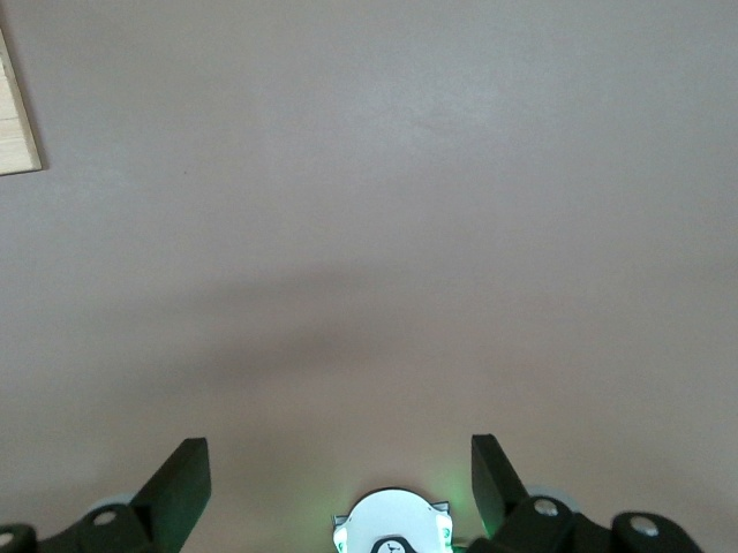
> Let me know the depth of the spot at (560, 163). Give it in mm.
591 mm.
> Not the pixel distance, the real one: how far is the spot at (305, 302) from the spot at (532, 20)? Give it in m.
0.470 m.
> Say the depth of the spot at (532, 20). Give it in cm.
55.2 cm.
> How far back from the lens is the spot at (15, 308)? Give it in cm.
63.4 cm.
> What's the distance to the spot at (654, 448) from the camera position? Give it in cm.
68.7 cm.
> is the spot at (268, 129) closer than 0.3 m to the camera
No.
